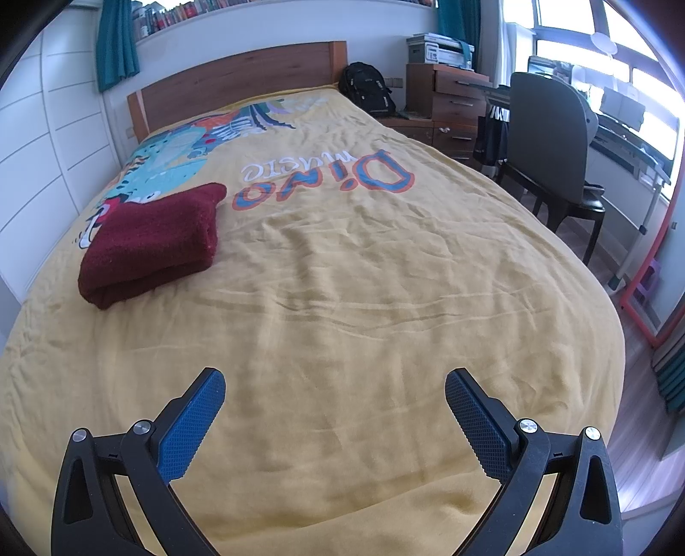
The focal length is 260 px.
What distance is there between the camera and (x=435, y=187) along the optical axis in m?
0.45

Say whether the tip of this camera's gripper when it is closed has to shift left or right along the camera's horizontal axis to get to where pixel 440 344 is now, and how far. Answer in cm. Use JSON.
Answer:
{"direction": "right", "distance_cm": 9.8}

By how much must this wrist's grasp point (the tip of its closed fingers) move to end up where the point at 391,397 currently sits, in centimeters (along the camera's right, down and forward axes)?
(4.4, 5.3, 7.8)

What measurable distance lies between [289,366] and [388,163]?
1.657 ft

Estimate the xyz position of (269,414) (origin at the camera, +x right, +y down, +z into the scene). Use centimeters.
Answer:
(-5.7, 10.2, 19.9)

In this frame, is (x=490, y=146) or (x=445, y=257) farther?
(x=490, y=146)

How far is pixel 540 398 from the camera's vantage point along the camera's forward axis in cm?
17.7

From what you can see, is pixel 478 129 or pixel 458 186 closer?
pixel 458 186

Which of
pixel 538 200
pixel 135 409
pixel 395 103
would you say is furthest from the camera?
pixel 395 103

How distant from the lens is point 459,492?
14.1cm

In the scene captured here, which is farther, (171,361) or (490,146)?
(490,146)

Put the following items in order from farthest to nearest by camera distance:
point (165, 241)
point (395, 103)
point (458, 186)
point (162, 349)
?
point (395, 103), point (458, 186), point (165, 241), point (162, 349)

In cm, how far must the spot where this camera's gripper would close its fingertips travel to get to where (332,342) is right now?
11.5

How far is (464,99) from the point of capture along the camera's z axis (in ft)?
4.13

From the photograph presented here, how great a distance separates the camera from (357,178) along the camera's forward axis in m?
0.47

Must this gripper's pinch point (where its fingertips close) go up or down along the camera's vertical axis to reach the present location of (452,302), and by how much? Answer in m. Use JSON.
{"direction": "up", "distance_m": 0.025}

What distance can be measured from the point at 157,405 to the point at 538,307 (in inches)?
16.70

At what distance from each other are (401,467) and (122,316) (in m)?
0.38

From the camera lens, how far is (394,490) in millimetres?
155

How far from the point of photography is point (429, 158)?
58.2 centimetres

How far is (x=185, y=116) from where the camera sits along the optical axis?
49.63 inches

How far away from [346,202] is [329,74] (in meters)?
1.61

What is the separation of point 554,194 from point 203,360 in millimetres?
1138

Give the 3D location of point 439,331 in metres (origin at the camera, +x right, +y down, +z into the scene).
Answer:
(0.101, 0.039, 0.245)

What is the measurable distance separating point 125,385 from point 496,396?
1.244 ft

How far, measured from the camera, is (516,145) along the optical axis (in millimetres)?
792

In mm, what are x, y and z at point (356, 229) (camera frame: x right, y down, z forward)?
(27, -86, 355)
